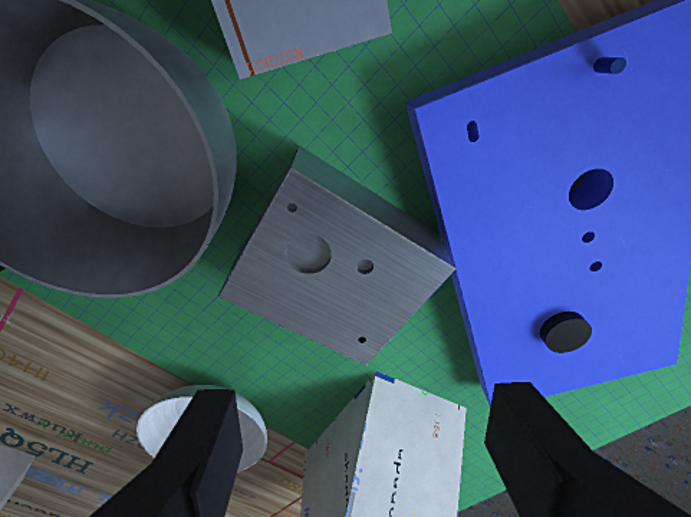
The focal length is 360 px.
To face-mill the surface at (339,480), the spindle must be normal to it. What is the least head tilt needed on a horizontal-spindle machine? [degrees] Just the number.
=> 0
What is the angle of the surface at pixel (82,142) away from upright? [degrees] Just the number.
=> 90
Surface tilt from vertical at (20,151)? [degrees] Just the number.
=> 12
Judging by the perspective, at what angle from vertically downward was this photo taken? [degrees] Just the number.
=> 29
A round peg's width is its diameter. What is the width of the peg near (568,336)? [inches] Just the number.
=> 1
